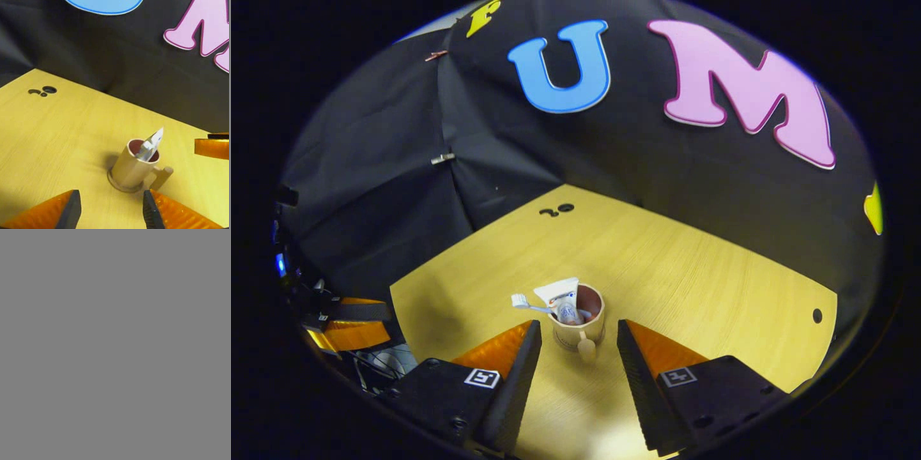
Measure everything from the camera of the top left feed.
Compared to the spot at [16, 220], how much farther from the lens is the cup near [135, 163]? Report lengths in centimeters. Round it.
approximately 26 centimetres

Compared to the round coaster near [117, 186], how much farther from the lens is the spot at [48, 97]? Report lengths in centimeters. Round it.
approximately 20 centimetres

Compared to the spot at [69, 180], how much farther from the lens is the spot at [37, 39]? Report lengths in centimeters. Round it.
approximately 25 centimetres

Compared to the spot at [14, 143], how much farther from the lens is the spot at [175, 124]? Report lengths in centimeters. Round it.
approximately 37 centimetres

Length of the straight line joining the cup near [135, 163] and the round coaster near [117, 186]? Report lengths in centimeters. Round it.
approximately 8 centimetres

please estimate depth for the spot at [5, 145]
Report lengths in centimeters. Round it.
approximately 35 centimetres

